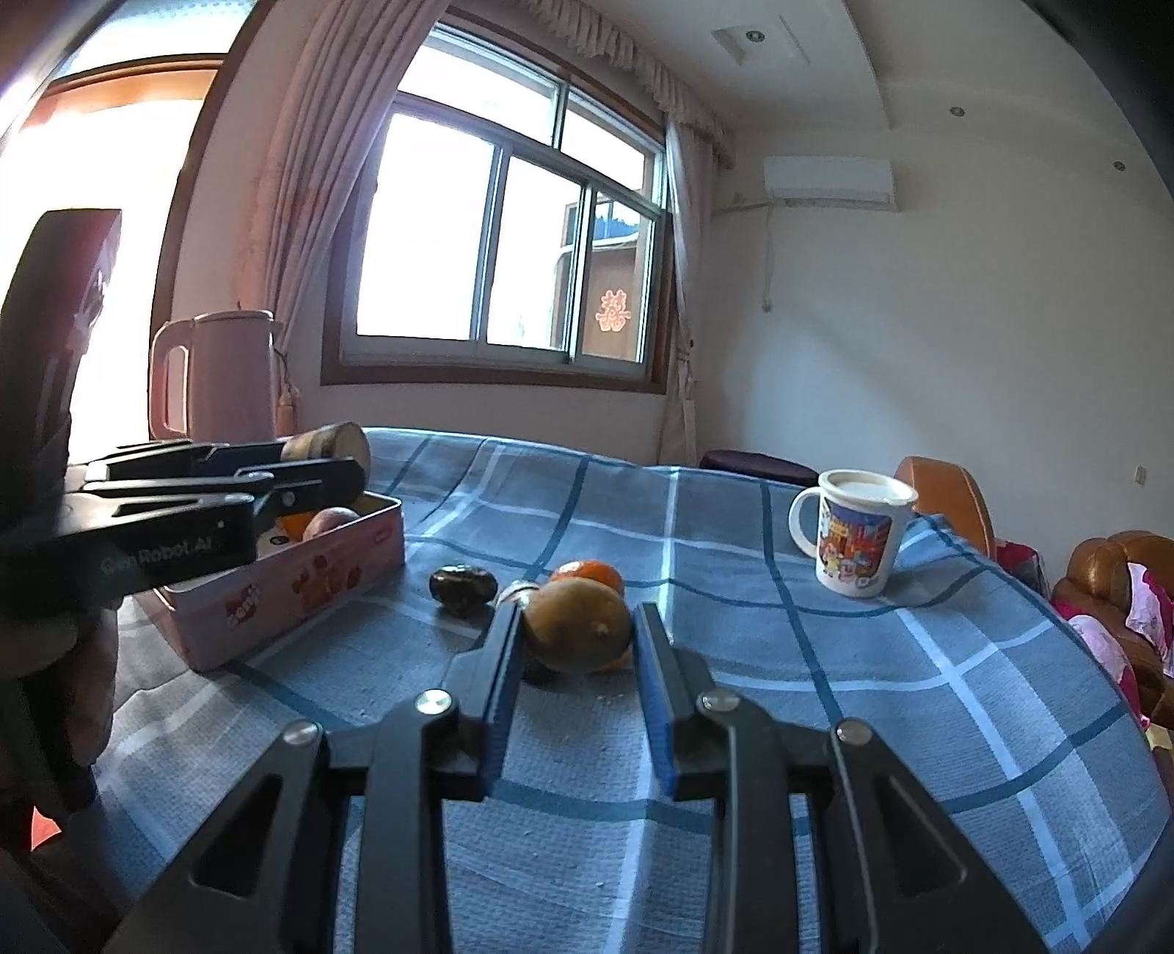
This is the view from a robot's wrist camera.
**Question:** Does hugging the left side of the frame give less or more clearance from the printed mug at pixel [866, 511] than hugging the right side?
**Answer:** more

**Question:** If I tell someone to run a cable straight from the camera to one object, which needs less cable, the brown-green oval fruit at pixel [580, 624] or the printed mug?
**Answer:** the brown-green oval fruit

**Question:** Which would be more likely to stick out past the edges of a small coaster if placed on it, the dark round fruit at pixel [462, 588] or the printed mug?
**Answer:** the printed mug

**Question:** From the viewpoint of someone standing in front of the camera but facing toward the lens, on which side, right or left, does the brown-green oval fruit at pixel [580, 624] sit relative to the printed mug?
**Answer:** right

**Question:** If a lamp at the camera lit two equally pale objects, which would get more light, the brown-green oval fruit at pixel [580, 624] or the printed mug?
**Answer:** the brown-green oval fruit

